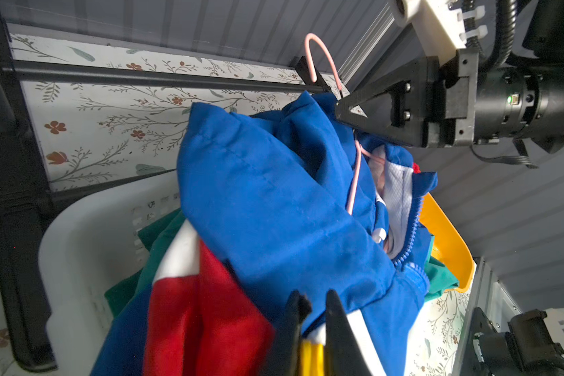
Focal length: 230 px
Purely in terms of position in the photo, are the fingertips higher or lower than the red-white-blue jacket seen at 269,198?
In the photo, the fingertips appear lower than the red-white-blue jacket seen at 269,198.
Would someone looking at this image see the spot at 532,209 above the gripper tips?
Yes.
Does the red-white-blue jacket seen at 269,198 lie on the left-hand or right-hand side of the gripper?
The answer is left.
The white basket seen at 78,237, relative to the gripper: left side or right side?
Left, as far as I can tell.
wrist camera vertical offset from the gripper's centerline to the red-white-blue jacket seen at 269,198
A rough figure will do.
That's 2 cm up, gripper frame.
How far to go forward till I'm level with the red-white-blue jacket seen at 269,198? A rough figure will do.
The red-white-blue jacket seen at 269,198 is 4 cm ahead.
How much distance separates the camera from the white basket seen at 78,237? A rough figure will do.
Its depth is about 14 cm.
